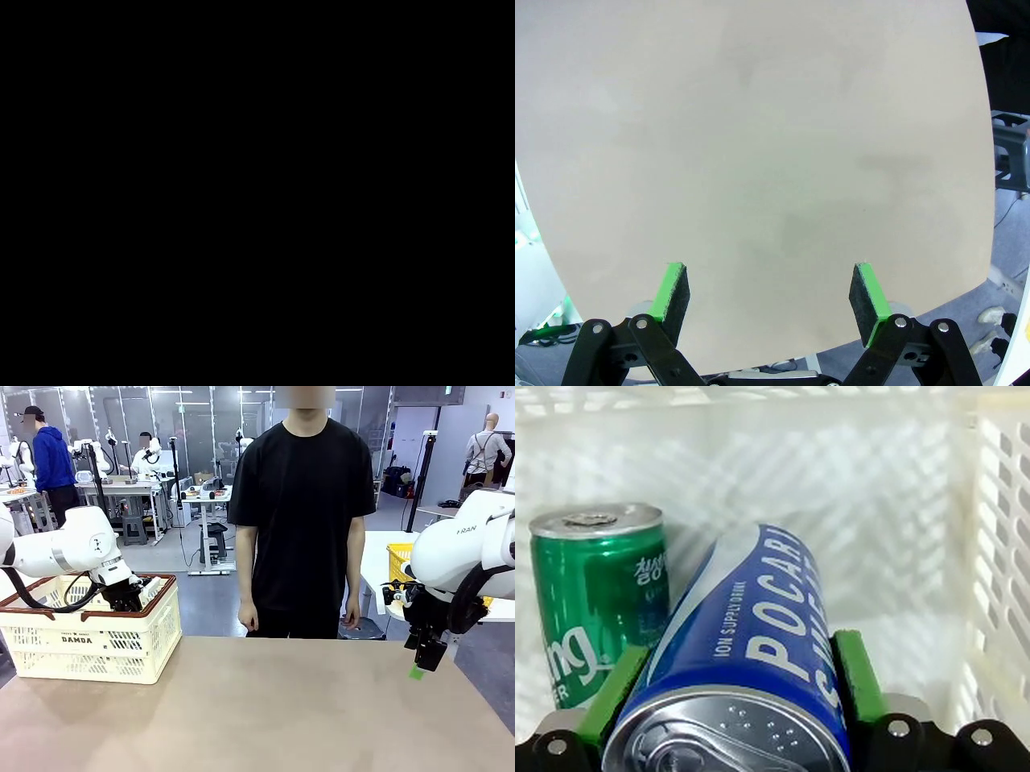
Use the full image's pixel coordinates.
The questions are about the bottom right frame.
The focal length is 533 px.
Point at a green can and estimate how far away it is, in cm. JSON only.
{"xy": [601, 598], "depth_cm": 18.1}
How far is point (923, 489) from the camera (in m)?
0.220
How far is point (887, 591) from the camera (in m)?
0.230
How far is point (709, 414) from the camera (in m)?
0.213
